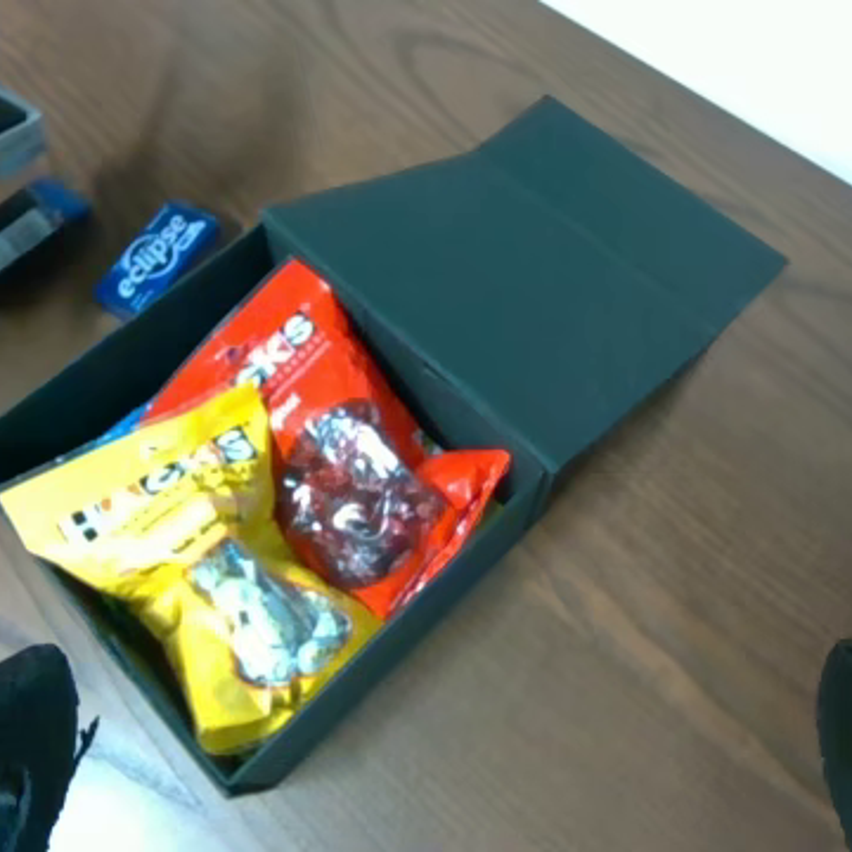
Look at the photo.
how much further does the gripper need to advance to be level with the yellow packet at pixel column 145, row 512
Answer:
19.9 cm
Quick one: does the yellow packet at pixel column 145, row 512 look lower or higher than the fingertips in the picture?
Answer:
higher
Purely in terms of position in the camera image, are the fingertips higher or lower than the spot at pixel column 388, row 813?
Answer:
higher
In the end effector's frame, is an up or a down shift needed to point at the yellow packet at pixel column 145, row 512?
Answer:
down
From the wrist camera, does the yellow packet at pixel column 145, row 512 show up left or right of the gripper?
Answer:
left
